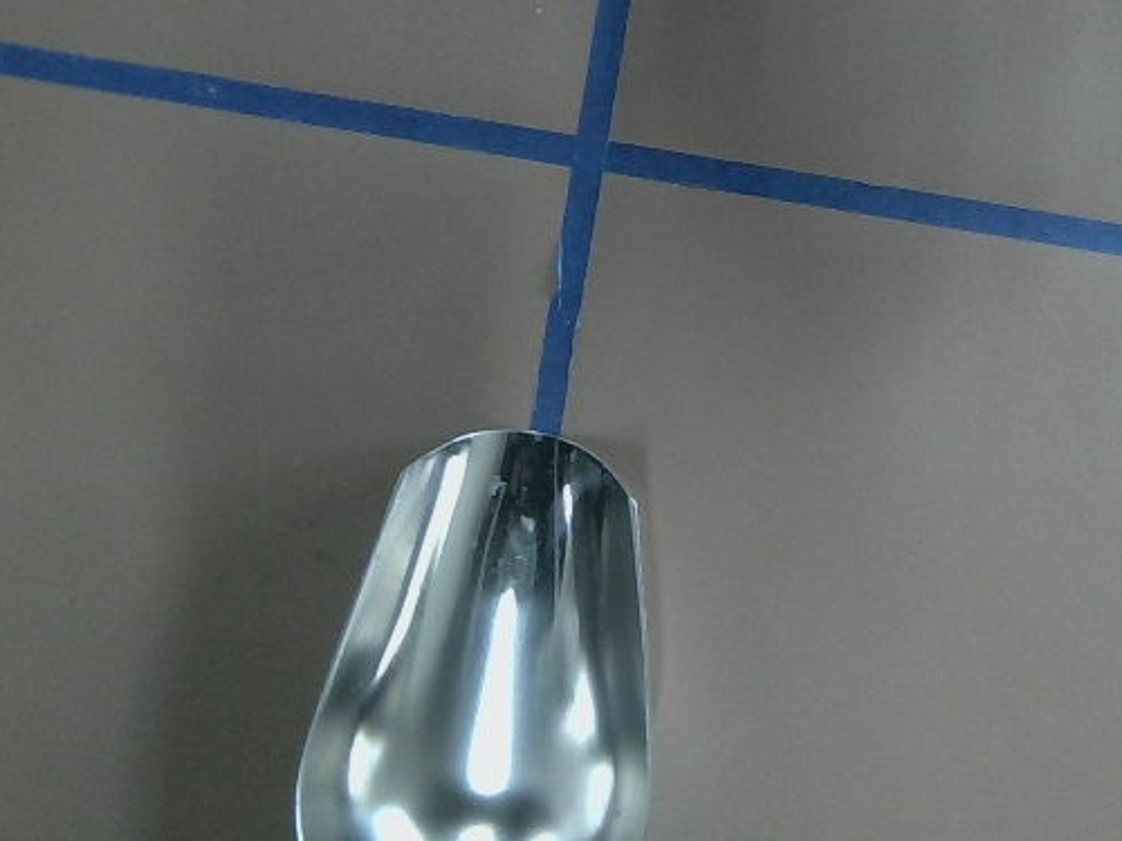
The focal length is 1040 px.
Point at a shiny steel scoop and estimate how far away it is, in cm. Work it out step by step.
Pixel: (479, 743)
Opposite edges: (337, 653), (642, 653)
Apparent size = 642 - 337 = 305 px
Physical size ~ 9.0 cm
Depth = focal length * physical size / apparent size = 1040 * 9.0 / 305 = 30.7 cm
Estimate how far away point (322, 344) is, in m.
0.325
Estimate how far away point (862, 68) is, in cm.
32.8
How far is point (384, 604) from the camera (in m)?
0.308
